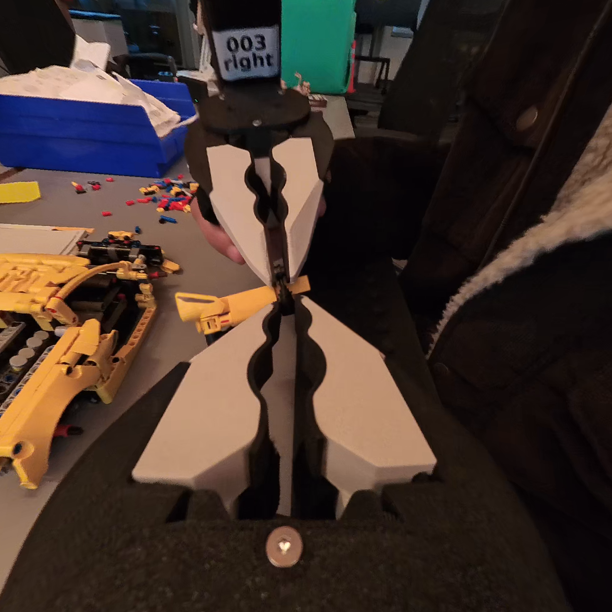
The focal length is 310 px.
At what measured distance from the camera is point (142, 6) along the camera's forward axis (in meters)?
4.992

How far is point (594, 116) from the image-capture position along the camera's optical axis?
0.169 meters

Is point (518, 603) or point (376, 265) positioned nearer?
point (518, 603)

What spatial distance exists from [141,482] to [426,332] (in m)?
0.286

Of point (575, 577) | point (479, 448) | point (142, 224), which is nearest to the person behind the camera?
point (479, 448)

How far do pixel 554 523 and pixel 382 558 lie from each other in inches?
8.46

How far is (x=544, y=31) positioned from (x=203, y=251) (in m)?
0.325

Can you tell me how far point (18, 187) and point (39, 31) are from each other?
1.126 m

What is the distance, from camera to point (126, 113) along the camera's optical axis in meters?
0.455

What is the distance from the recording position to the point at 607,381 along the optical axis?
0.158 metres

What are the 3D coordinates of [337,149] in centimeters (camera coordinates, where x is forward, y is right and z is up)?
(32.6, 3.0, 15.3)

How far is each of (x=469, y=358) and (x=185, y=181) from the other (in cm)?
49.2

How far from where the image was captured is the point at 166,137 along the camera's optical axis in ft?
1.673

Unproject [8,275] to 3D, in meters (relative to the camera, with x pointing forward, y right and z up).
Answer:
(0.205, -0.204, 0.020)

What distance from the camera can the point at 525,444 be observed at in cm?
19.9

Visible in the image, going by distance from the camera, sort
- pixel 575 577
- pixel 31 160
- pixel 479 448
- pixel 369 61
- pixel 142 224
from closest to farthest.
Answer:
pixel 479 448, pixel 575 577, pixel 142 224, pixel 31 160, pixel 369 61

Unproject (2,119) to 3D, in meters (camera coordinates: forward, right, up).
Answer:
(0.464, -0.450, 0.272)

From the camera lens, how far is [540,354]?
0.630 feet

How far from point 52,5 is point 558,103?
5.954 ft

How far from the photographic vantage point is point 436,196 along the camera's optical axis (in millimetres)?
300

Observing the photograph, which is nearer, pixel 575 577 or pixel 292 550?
pixel 292 550

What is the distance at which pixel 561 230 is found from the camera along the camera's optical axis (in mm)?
157

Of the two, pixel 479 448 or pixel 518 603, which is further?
pixel 479 448
